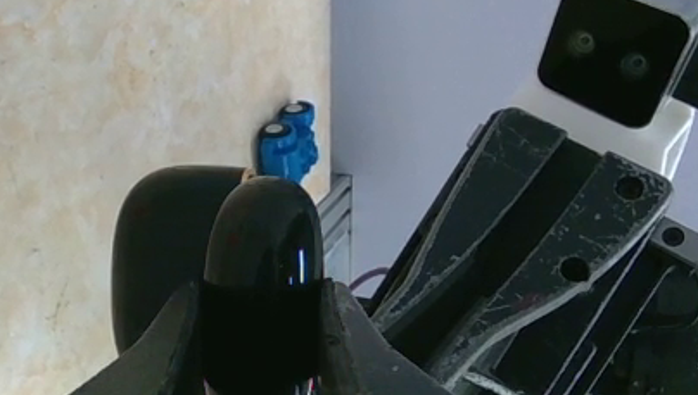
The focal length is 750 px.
- What's the depth to the spot at (59,123)?
- 0.397m
- Which would the camera see as farther away: the spot at (273,323) or the spot at (434,119)?
- the spot at (434,119)
- Depth comparison between the spot at (88,299) and the spot at (166,344): which is farther?
- the spot at (88,299)
- what's the real distance the spot at (273,323) to the spot at (299,250)
- 0.014m
- quick q: the spot at (299,250) under 0.24m from the cam? True or false?
- true
- In this image, is the spot at (431,307) over 0.4m away from the camera? True or false?
- false
